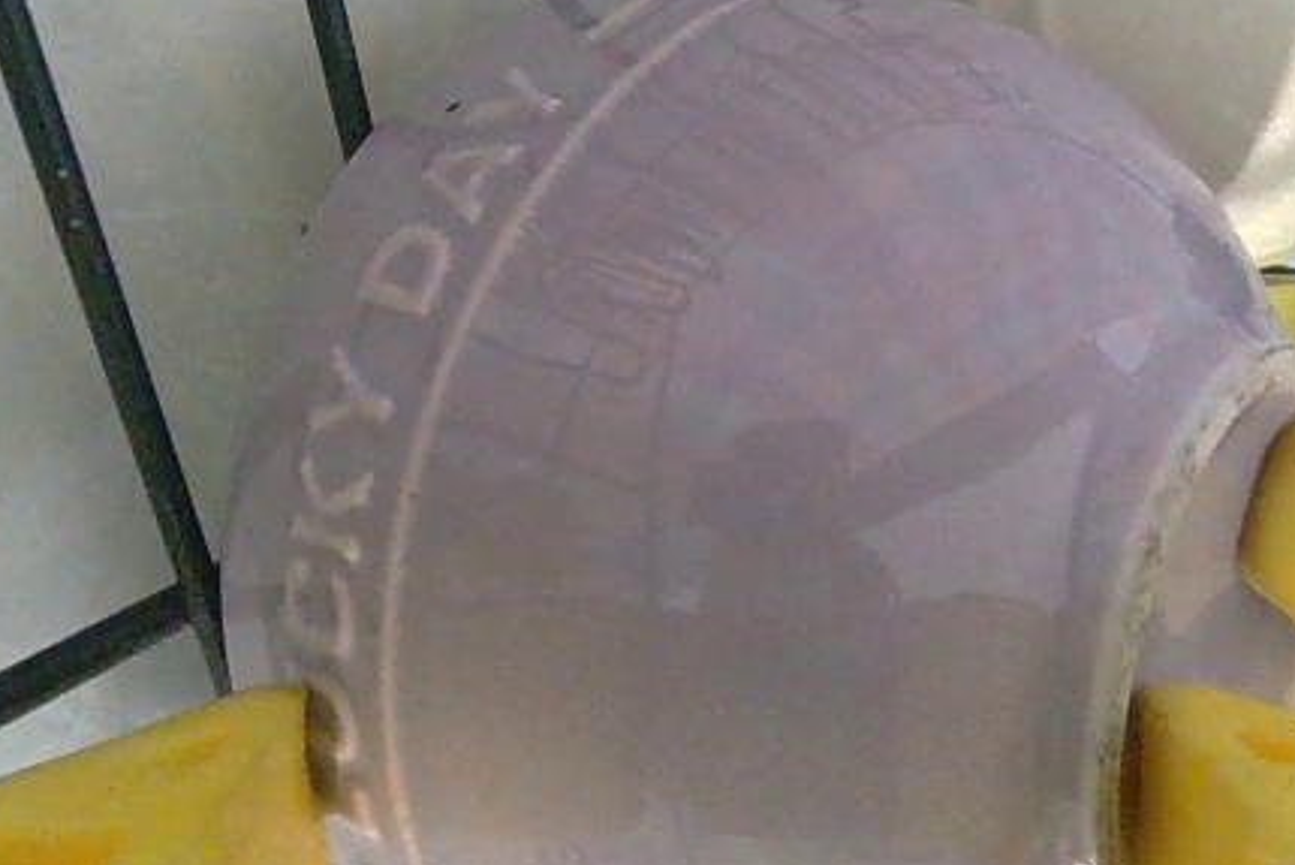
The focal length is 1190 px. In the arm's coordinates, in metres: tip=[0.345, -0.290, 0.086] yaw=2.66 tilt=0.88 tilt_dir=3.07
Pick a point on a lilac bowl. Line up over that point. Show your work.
Lilac bowl: pixel (736, 483)
Going straight down, the gripper lands at: (727, 756)
Gap right in the image ~ -0.005 m
Gap up in the image ~ 0.025 m
Image right, in the arm's axes = (cos(yaw), sin(yaw)) = (cos(2.66), sin(2.66)) = (-0.886, 0.463)
Image up, in the arm's axes = (-sin(yaw), cos(yaw)) = (-0.463, -0.886)
Move = gap right * image right + gap up * image up = -0.005 * (-0.886, 0.463) + 0.025 * (-0.463, -0.886) = (-0.007, -0.024) m
Target = tip + move = (0.345, -0.290) + (-0.007, -0.024) = (0.338, -0.314) m
Distance to move = sqrt((-0.007)**2 + (-0.024)**2) = 0.025 m
Already lined up (within 0.02 m)? 0.025 >= 0.02, so no
